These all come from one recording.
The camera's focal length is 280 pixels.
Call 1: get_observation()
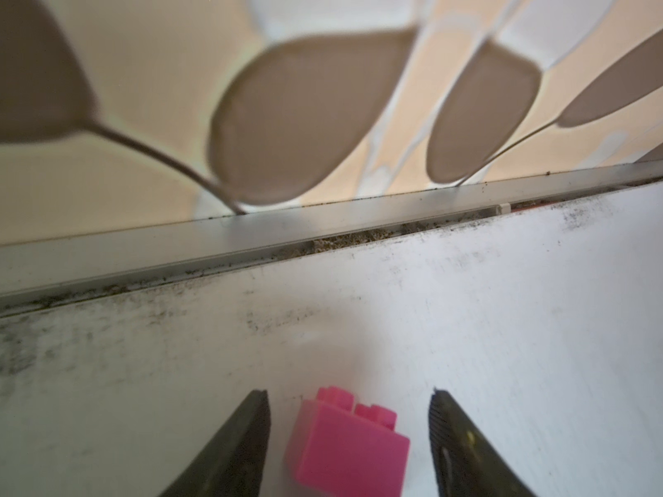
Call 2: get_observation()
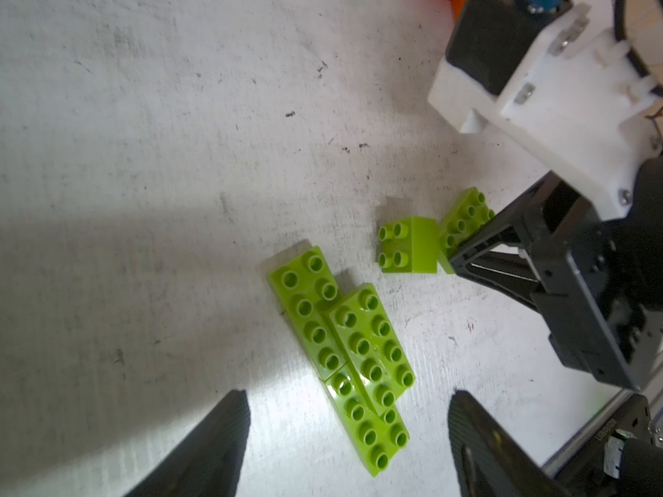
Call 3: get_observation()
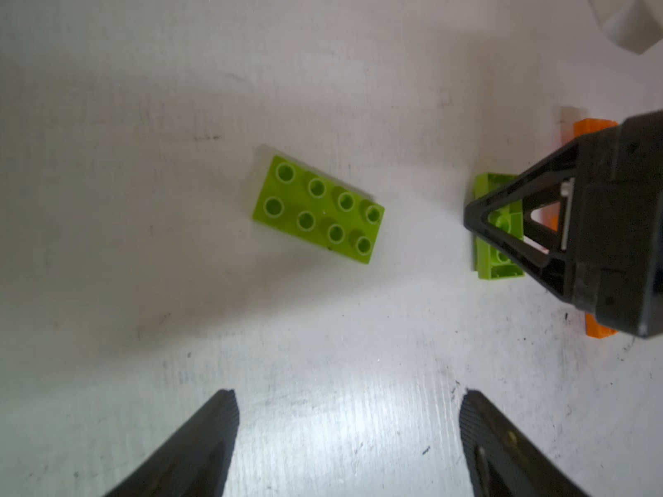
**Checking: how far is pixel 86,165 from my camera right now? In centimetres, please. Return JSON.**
{"value_cm": 12.0}

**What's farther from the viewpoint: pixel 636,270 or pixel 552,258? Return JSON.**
{"value": "pixel 552,258"}

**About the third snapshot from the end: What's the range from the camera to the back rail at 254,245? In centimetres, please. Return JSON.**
{"value_cm": 14.0}

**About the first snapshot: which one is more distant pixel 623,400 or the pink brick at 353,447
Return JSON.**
{"value": "pixel 623,400"}

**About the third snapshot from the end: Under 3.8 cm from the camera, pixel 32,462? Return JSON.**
{"value": false}

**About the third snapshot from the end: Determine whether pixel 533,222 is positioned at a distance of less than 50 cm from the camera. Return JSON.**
{"value": true}

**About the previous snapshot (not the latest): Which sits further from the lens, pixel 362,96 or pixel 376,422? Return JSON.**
{"value": "pixel 362,96"}

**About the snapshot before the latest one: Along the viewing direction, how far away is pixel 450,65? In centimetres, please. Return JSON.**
{"value_cm": 12.7}

